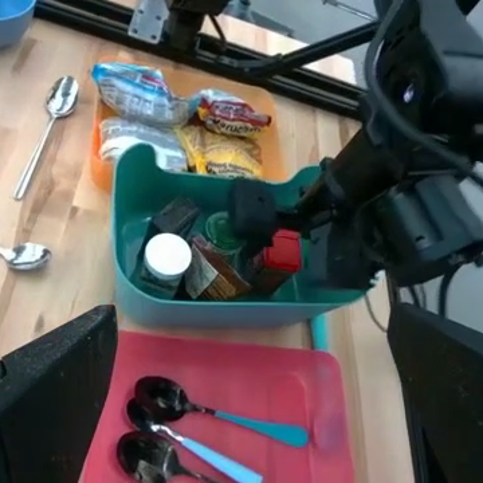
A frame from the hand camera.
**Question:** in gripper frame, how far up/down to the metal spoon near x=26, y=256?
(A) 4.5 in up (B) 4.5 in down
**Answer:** (B) 4.5 in down

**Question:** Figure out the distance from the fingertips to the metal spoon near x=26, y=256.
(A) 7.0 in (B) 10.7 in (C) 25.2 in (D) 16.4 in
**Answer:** (D) 16.4 in

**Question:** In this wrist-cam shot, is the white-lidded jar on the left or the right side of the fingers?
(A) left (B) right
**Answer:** (A) left

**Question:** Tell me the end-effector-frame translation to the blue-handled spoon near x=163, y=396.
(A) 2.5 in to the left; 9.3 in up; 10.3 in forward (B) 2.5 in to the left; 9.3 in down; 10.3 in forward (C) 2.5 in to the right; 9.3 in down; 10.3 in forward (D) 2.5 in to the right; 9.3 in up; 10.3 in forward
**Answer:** (B) 2.5 in to the left; 9.3 in down; 10.3 in forward

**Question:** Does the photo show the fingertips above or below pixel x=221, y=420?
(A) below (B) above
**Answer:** (B) above

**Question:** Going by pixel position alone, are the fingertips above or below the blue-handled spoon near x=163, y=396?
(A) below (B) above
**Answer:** (B) above

